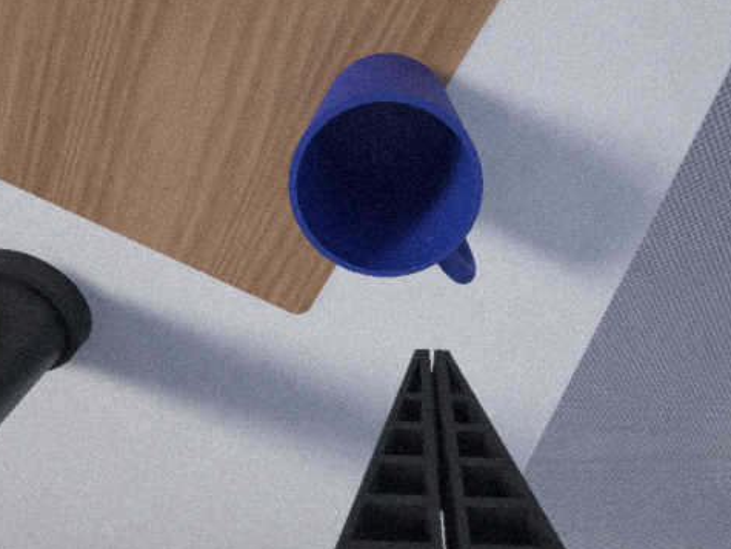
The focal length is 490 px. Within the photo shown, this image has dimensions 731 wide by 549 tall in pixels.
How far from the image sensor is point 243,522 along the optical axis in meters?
0.47

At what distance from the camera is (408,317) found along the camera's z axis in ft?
1.11

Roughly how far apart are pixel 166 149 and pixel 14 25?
0.09m

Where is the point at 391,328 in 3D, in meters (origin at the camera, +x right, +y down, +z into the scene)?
(0.020, 0.038, 0.344)

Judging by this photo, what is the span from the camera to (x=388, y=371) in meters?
0.36

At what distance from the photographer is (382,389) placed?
37.4 cm

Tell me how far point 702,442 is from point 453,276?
149.8 cm

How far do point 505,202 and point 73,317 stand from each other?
28.7cm

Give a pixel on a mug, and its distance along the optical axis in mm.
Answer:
[388,173], 283 mm

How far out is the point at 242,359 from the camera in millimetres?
365

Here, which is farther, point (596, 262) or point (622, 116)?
point (596, 262)

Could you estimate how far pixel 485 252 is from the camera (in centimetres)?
31.1

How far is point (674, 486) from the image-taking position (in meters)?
1.42

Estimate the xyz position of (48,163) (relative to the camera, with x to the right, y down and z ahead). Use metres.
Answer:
(-0.182, -0.064, 0.295)

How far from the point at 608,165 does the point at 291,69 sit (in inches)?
7.29

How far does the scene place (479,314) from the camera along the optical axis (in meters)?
0.34
